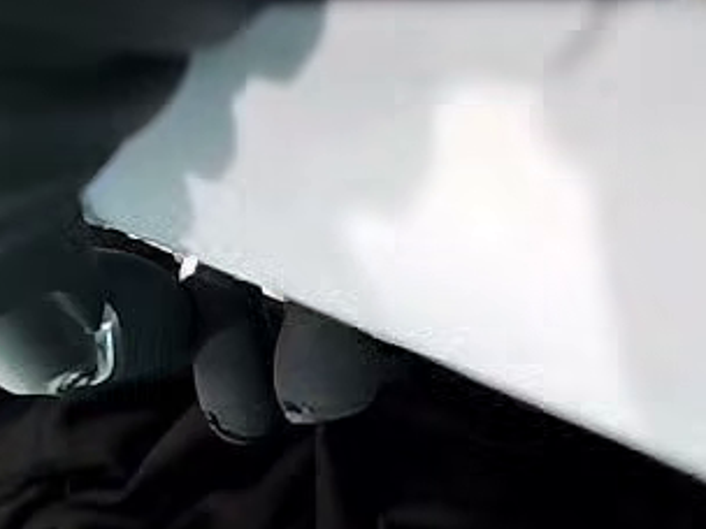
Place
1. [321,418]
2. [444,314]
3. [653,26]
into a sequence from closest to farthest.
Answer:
[653,26]
[444,314]
[321,418]

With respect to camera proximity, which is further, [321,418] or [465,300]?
[321,418]

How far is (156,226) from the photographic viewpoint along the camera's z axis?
99 mm

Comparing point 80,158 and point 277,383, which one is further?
point 277,383

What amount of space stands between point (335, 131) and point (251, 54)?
1.2cm

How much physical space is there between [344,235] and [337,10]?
0.069 feet

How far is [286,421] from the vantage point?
4.72 inches

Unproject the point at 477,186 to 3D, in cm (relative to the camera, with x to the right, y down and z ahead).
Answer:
(1.1, -0.7, 6.8)

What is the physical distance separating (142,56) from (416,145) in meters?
0.03

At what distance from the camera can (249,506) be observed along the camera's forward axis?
0.424 ft

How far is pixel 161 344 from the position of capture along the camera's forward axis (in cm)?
12.3

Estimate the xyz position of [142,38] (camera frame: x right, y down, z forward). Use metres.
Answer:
(-0.018, -0.019, 0.069)

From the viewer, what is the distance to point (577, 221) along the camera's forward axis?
0.06 metres

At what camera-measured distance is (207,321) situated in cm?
12.6

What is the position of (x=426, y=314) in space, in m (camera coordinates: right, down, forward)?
(0.008, 0.005, 0.077)

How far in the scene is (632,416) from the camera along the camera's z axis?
0.06 m

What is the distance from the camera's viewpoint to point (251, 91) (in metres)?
0.08

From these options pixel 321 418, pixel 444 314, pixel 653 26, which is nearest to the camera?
pixel 653 26

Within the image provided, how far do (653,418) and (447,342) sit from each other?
0.02 meters

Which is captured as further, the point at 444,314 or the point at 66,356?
the point at 66,356

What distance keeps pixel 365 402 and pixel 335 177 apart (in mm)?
39

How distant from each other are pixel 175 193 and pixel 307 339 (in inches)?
1.07

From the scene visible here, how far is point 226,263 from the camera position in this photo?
0.308ft
